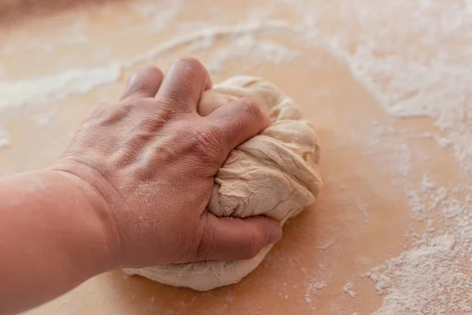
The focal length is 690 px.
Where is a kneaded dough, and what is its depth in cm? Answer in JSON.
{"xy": [252, 179], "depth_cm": 43.6}
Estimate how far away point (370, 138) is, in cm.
52.1
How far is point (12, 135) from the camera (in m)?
0.551
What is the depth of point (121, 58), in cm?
60.6
